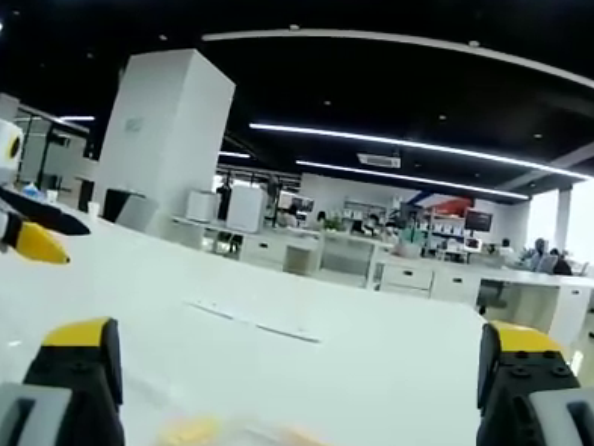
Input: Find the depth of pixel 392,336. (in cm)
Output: approximately 63.6 cm
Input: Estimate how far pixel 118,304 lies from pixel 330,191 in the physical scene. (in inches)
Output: approximately 192.9 in
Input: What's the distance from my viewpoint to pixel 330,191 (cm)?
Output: approximately 528.2 cm
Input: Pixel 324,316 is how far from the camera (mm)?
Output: approximately 733 mm
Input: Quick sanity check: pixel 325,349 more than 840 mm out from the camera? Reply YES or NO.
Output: NO
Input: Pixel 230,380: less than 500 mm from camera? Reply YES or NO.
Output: YES
